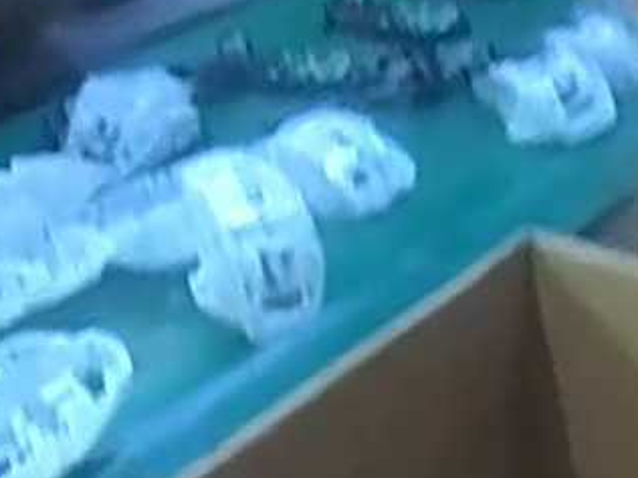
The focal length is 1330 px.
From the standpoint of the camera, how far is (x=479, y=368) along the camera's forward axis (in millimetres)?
605

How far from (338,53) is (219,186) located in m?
0.308

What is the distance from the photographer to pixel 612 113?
842 millimetres

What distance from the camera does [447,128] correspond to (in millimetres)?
868

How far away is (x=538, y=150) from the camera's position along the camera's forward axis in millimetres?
828

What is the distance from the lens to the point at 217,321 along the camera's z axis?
2.141ft

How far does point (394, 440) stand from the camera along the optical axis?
57.8cm

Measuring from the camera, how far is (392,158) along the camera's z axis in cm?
78.0

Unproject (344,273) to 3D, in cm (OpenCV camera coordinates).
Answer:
(1.3, 1.7, 67.5)

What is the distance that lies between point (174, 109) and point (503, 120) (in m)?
0.207

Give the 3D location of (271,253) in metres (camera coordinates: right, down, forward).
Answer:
(-0.023, 0.007, 0.652)

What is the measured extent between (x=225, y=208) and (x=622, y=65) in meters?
0.322

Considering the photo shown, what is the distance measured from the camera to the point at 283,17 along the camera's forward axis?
3.928ft

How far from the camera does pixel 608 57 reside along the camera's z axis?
2.828 ft

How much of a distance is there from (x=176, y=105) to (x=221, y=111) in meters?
0.085

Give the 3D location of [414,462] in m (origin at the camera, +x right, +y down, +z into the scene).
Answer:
(0.042, 0.099, 0.590)

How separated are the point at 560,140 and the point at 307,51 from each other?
222 mm
